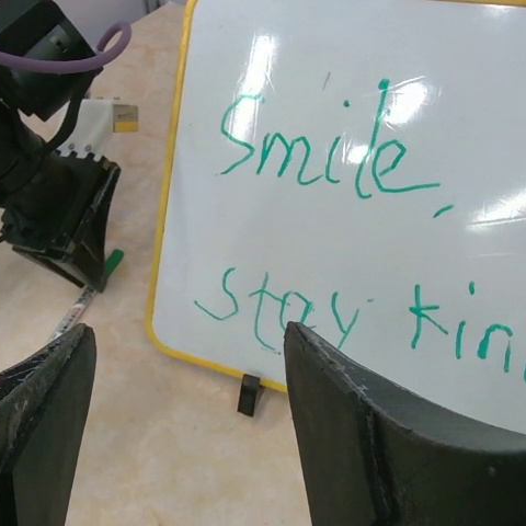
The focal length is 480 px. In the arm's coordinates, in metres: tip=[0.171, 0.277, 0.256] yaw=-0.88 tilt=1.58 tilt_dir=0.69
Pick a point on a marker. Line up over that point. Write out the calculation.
Marker: pixel (88, 295)
Where the gripper would land: (224, 520)
Error right in the picture ≈ -0.127 m
Error up in the picture ≈ 0.200 m
Picture right, in the arm's axes = (cos(yaw), sin(yaw)) = (cos(-0.88), sin(-0.88)) = (0.637, -0.771)
Picture up, in the arm's axes = (-sin(yaw), cos(yaw)) = (0.771, 0.637)
Move = error right · picture right + error up · picture up = -0.127 · (0.637, -0.771) + 0.200 · (0.771, 0.637) = (0.073, 0.225) m
Goal = tip + move = (0.171, 0.277) + (0.073, 0.225) = (0.244, 0.502) m
Length of the move = √(0.073² + 0.225²) = 0.237 m
Already lined up (within 0.02 m)? 0.237 ≥ 0.02, so no
